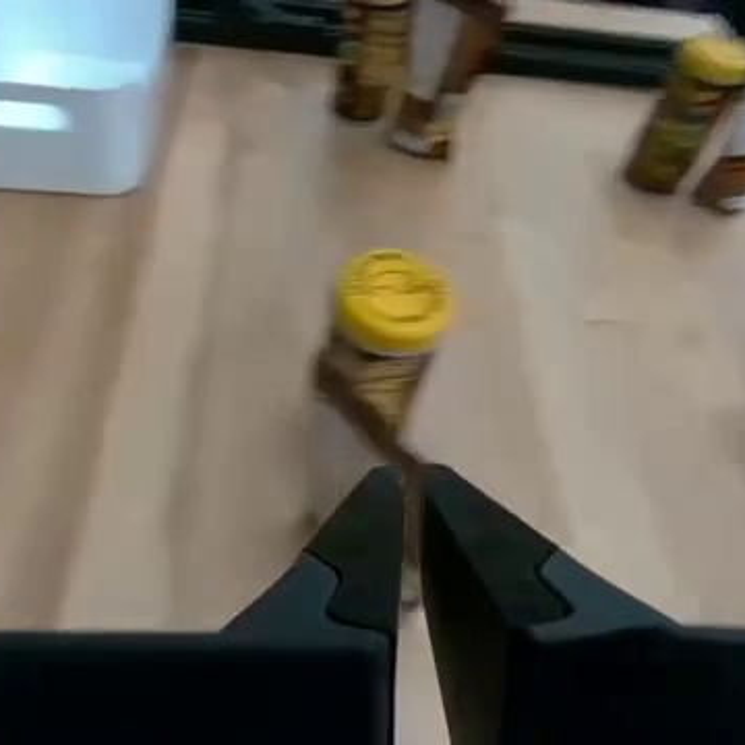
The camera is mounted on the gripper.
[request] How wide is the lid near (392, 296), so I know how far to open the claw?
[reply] 4.6cm
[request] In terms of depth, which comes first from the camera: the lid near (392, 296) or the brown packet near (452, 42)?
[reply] the lid
